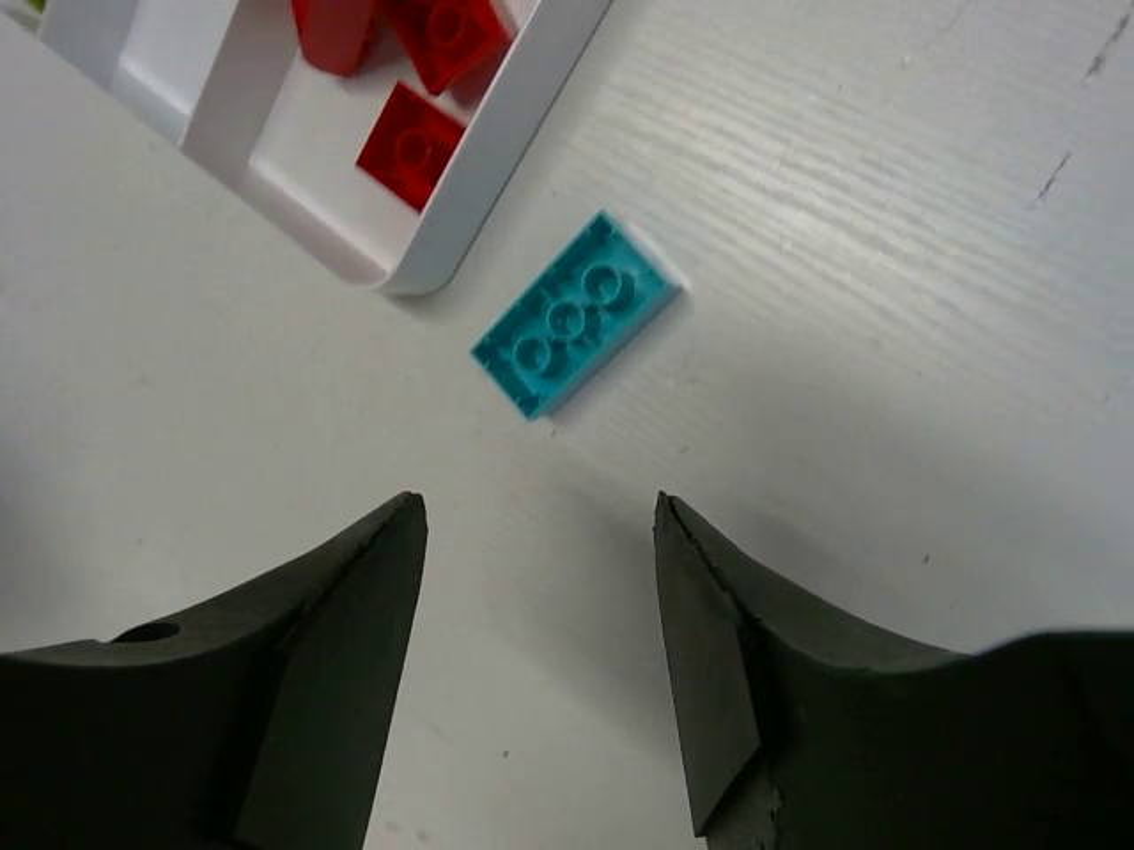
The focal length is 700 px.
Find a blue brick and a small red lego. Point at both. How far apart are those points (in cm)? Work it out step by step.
Blue brick: pixel (599, 293), depth ≈ 21.9 cm
Small red lego: pixel (415, 137), depth ≈ 22.6 cm
Offset in the image plane ≈ 8.0 cm
Depth offset = 22.6 - 21.9 = 0.7 cm
Total distance = √(offset in the image plane² + depth offset²) = √(8.0² + 0.7²) = 8.0 cm
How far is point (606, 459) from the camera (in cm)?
24.5
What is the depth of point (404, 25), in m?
0.221
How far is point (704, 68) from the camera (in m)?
0.215
